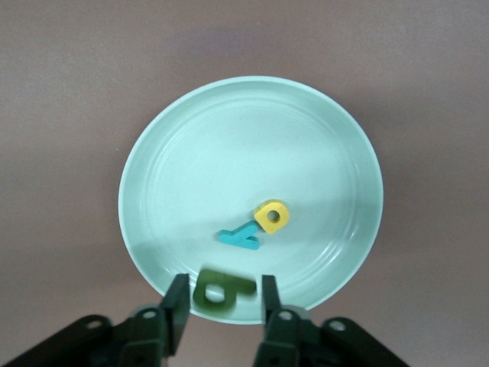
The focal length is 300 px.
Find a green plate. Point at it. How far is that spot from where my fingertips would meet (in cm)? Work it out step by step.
Where the fingertips would meet: pixel (226, 292), depth ≈ 16.4 cm
Green plate: pixel (243, 141), depth ≈ 22.7 cm
Forward = object depth - fingertip depth = 22.7 - 16.4 = 6.3 cm
Right of the fingertips ≈ 0.8 cm
Down from the fingertips ≈ -9.3 cm
Distance = √(forward² + right² + down²) = √(6.3² + 0.8² + (-9.3)²) = 11.3 cm
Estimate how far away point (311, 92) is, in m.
0.203
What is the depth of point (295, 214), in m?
0.248
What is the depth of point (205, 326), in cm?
28.1
